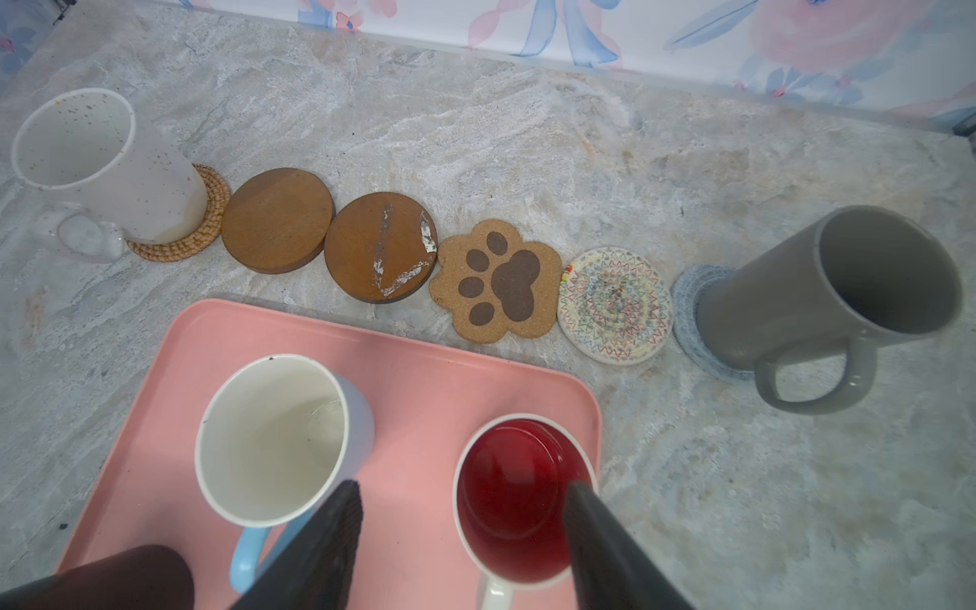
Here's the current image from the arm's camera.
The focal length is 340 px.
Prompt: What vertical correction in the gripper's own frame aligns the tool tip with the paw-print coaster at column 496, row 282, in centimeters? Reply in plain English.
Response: The TCP, moving up or down in the gripper's frame to center on the paw-print coaster at column 496, row 282, needs to go 4.2 centimetres down.

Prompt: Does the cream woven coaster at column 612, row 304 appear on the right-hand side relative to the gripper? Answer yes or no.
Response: Yes

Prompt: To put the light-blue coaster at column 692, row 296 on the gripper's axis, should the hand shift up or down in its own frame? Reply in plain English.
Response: To aim directly at the light-blue coaster at column 692, row 296, the end effector must shift, in its own frame, down.

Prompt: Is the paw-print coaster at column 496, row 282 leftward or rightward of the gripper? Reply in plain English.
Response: In this image, the paw-print coaster at column 496, row 282 sits on the gripper's right.

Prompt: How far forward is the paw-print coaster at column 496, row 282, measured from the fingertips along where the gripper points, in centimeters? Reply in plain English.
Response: The forward offset of the paw-print coaster at column 496, row 282 from the gripper's fingertips along the approach axis is 24.4 centimetres.

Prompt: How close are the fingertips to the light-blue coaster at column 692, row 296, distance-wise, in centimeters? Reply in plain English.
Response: The straight-line distance between the gripper tips and the light-blue coaster at column 692, row 296 is 31.9 centimetres.

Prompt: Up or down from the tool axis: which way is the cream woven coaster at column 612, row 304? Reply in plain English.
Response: To aim directly at the cream woven coaster at column 612, row 304, the end effector must shift, in its own frame, down.

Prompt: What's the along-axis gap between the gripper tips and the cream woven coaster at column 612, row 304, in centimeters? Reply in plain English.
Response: In the gripper's forward direction, the gap from the tips to the cream woven coaster at column 612, row 304 measures 22.7 centimetres.

